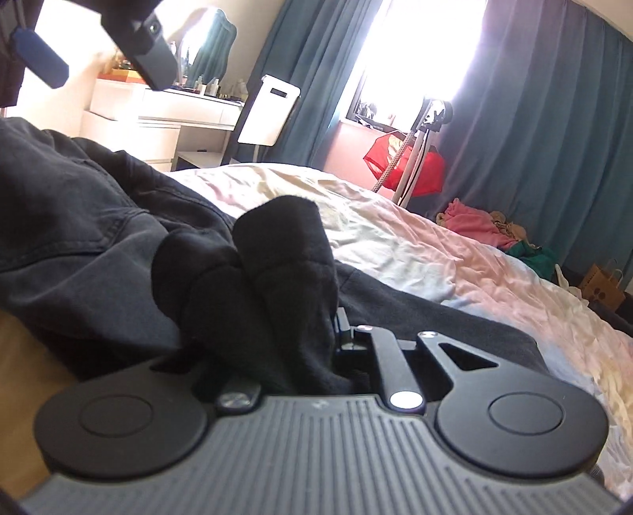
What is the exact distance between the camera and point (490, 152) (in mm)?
1530

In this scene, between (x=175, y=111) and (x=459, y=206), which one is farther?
(x=459, y=206)

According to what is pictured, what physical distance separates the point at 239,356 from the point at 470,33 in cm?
226.0

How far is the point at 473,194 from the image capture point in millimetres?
1639

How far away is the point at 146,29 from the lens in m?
0.074

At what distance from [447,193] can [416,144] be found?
59.0 centimetres

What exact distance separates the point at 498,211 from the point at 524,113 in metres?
0.663

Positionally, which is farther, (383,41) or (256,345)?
(383,41)

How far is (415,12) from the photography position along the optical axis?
5.164ft

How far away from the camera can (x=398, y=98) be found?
185.1 centimetres

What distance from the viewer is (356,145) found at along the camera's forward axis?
1931 mm

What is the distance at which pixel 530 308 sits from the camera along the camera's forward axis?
0.480m

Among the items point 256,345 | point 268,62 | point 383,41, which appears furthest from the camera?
point 268,62

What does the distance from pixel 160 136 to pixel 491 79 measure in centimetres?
188.0

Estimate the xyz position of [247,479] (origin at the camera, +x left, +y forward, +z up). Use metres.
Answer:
(0.012, 0.036, -0.037)

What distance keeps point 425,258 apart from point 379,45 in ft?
6.402

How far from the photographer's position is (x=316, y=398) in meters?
0.057

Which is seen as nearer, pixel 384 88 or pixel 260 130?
pixel 260 130

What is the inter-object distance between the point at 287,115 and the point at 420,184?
32.84 inches

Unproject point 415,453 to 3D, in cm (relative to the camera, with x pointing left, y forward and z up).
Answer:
(-1.6, 4.1, -3.6)

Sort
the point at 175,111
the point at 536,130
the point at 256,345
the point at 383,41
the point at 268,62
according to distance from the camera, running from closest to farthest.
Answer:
the point at 256,345 → the point at 175,111 → the point at 536,130 → the point at 383,41 → the point at 268,62

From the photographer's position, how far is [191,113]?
1.250 meters

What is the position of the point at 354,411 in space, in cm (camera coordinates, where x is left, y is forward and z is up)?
(-0.6, 5.3, -3.3)
